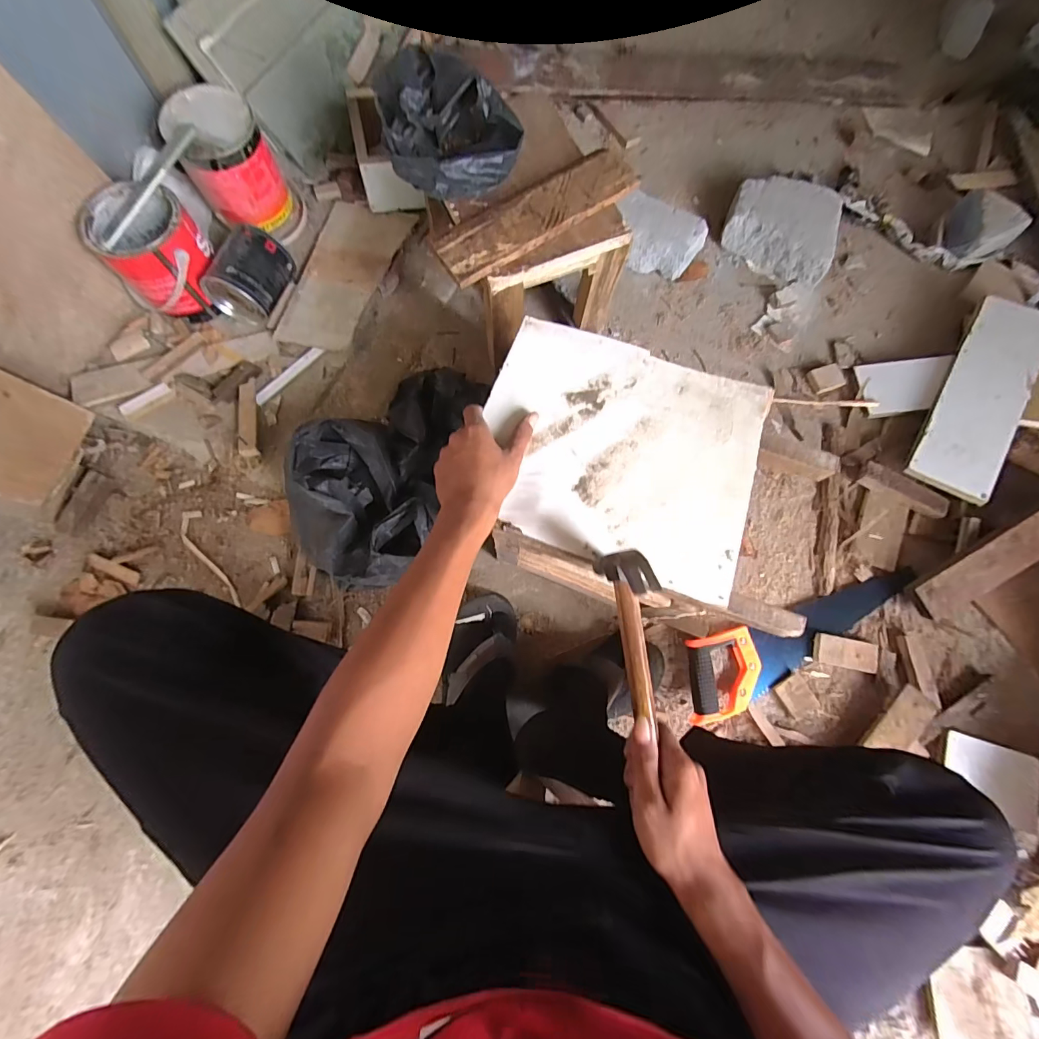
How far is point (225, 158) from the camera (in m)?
0.748
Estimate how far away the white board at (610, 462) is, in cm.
50.1
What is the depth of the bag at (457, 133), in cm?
63.1
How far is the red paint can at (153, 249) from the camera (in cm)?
77.8
